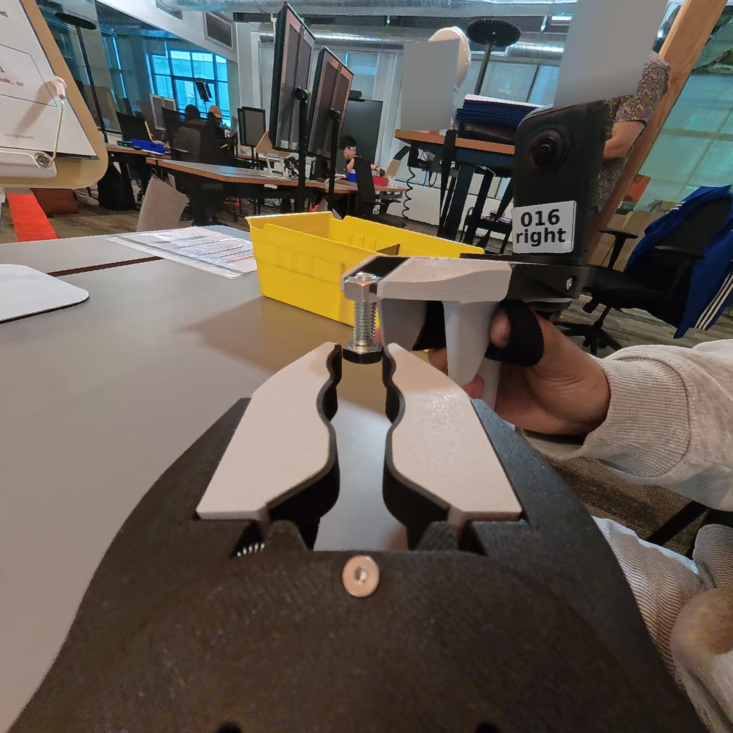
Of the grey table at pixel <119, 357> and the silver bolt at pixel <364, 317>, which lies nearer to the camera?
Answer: The silver bolt is closest.
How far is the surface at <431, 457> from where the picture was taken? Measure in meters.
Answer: 0.075 meters or so.
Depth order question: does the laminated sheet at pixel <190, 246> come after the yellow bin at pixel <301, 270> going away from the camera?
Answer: Yes
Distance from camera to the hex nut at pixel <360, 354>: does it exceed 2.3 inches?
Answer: Yes
